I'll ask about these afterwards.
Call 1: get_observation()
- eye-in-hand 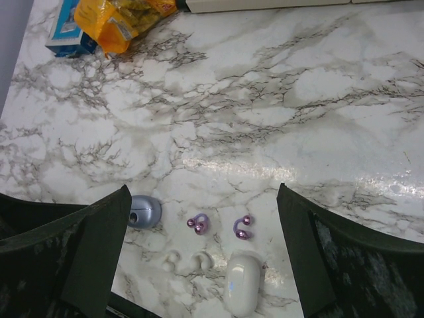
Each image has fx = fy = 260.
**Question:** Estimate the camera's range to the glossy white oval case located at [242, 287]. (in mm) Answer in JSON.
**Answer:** {"answer_mm": 288}

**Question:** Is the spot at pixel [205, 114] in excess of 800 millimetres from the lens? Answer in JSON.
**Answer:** {"answer": false}

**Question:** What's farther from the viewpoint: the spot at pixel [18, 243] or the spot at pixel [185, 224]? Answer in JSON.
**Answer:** {"answer": "spot at pixel [185, 224]"}

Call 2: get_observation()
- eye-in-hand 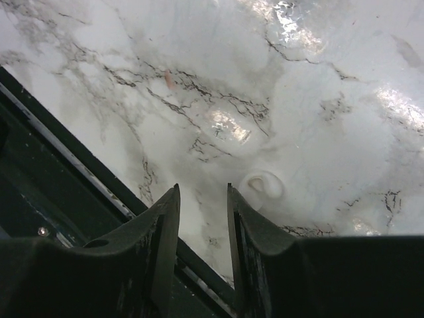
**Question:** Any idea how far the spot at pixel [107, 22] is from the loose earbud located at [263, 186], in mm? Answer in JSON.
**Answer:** {"answer_mm": 158}

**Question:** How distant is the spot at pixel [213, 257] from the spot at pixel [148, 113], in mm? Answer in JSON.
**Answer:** {"answer_mm": 117}

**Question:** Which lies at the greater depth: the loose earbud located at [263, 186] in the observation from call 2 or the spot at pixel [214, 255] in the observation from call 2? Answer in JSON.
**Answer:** {"answer": "spot at pixel [214, 255] in the observation from call 2"}

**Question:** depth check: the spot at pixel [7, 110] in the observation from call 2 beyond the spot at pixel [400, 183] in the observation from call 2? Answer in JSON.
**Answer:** {"answer": true}

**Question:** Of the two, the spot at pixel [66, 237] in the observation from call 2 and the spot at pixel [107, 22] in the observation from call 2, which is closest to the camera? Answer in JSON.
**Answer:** {"answer": "spot at pixel [107, 22] in the observation from call 2"}

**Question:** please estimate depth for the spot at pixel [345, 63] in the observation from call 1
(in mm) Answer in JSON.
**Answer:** {"answer_mm": 305}

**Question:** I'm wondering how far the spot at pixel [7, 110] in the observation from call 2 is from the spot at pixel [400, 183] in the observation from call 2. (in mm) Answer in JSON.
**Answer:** {"answer_mm": 320}

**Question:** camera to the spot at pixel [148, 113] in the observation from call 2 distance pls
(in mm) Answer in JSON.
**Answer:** {"answer_mm": 188}

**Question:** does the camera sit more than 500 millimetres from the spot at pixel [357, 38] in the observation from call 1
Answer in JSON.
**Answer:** {"answer": false}

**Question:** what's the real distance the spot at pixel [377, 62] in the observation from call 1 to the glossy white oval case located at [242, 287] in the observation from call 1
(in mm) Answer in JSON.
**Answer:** {"answer_mm": 295}

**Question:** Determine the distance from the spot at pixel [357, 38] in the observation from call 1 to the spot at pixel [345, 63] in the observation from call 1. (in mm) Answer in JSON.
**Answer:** {"answer_mm": 33}

